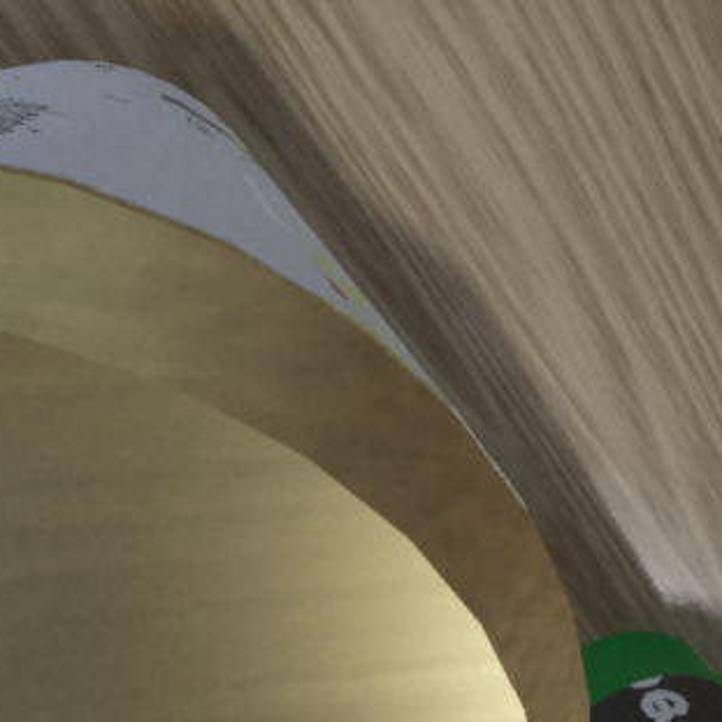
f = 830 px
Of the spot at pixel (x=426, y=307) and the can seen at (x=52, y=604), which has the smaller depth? I'd say the can seen at (x=52, y=604).
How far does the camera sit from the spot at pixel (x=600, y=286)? The camera is 17 centimetres from the spot at pixel (x=600, y=286).
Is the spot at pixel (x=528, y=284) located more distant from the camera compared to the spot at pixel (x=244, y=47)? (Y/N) Y
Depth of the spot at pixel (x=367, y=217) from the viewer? It's about 15 centimetres away.
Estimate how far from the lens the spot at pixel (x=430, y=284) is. About 16 centimetres.
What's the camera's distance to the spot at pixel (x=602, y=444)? Close to 18 centimetres.
